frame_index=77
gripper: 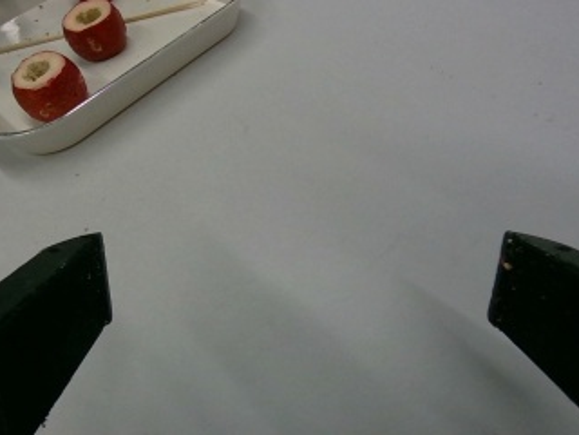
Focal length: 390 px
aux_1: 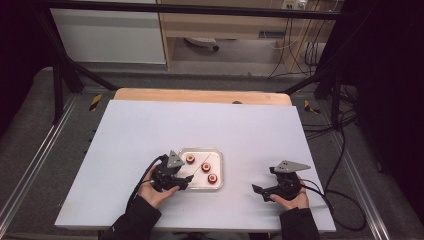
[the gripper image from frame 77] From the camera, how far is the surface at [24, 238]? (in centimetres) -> 14.3
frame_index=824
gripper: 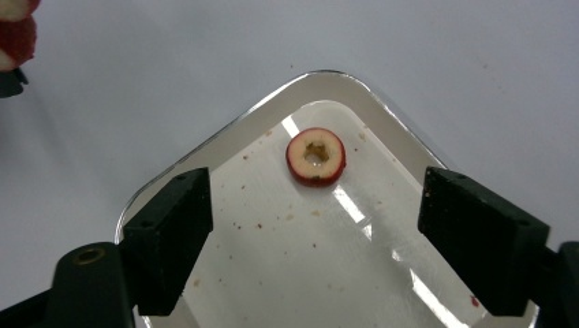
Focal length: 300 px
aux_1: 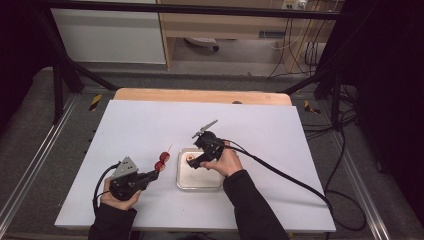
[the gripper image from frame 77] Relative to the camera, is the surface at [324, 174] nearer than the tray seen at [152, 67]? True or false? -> true
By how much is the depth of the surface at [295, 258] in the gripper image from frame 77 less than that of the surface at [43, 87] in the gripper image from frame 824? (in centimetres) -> 7.1
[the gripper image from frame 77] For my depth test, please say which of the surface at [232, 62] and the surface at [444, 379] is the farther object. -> surface at [232, 62]
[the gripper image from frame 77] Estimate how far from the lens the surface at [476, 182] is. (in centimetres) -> 14.1
